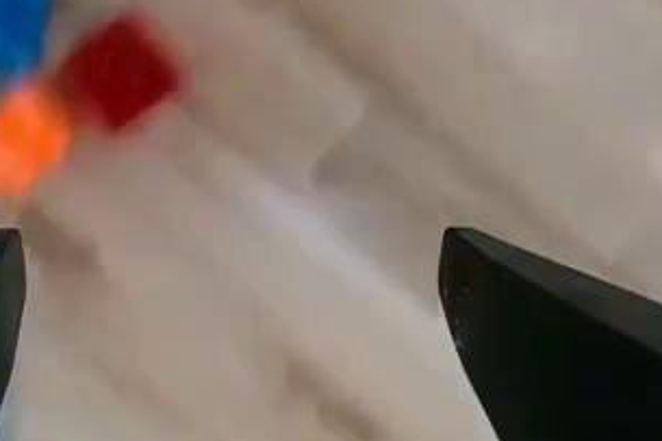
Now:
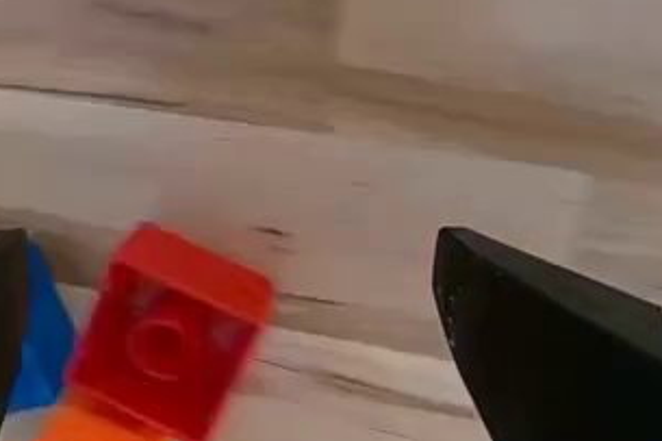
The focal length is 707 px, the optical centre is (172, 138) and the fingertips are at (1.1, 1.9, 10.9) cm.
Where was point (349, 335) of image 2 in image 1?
[209, 126]
